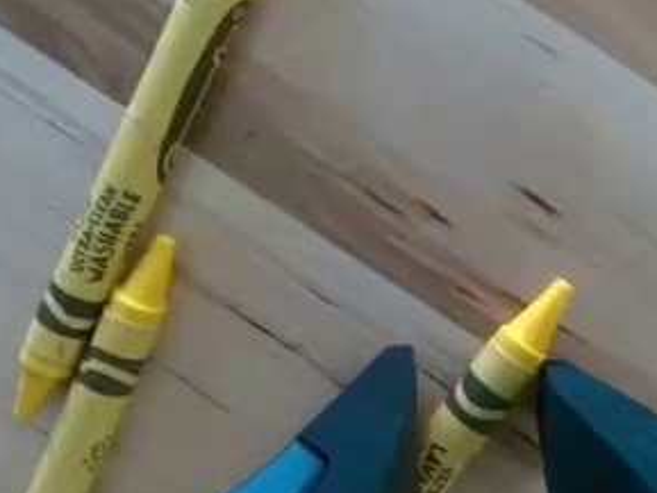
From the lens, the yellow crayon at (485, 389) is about 4.1 inches away.
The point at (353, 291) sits 4.3 inches from the camera.
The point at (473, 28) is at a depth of 3.9 inches.
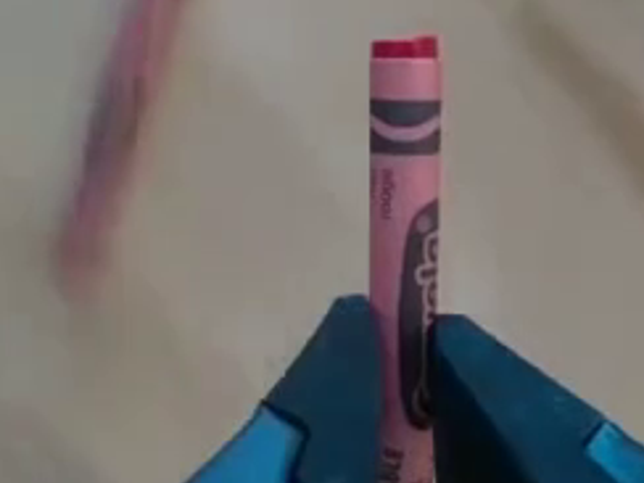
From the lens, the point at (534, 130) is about 6.5 inches away.
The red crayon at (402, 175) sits 4.1 inches from the camera.
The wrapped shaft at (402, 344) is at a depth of 4.0 inches.
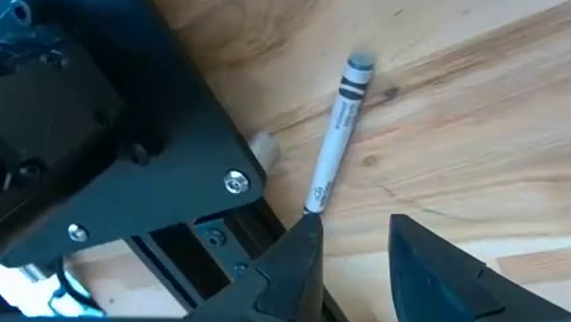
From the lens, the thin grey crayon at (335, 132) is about 5.8 inches away.
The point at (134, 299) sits 11.0 inches from the camera.
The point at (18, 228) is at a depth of 4.5 inches.
